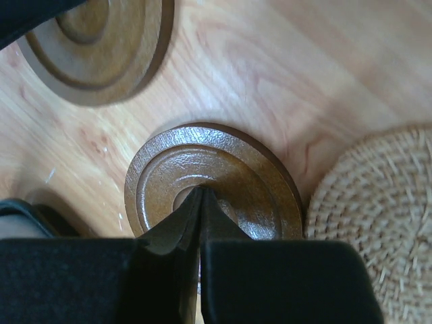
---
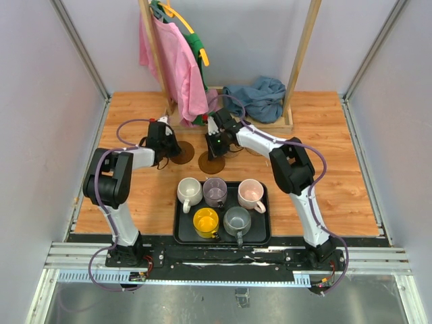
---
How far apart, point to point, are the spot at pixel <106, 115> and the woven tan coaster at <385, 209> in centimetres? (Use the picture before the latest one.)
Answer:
16.3 centimetres
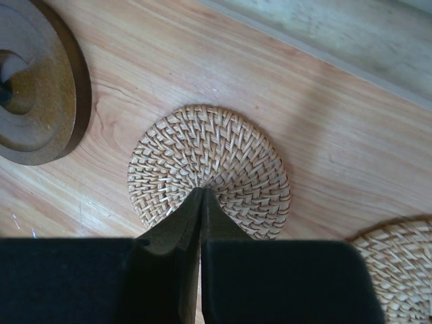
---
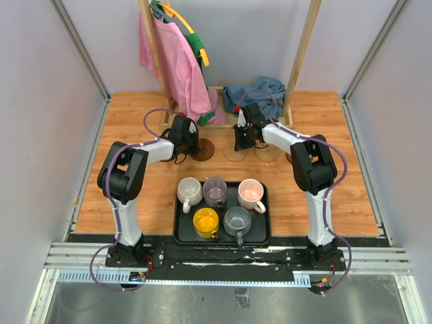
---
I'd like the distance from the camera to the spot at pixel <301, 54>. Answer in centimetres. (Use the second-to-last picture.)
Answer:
12.0 centimetres
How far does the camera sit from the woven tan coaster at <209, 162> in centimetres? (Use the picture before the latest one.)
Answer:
14.5 centimetres
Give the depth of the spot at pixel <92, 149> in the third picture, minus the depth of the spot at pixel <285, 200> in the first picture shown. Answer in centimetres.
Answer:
4.3 centimetres
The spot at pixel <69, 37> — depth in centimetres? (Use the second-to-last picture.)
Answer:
15.0 centimetres
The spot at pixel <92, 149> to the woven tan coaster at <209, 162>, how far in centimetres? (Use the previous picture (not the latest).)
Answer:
8.5 centimetres
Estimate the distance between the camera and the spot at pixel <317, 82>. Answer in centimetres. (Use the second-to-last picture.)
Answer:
12.2 centimetres
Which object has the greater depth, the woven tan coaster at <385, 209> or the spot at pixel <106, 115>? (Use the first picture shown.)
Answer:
The spot at pixel <106, 115>
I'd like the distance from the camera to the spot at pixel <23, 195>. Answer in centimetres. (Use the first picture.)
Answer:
23.3 centimetres
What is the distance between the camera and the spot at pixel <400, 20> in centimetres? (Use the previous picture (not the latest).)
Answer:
6.5 centimetres
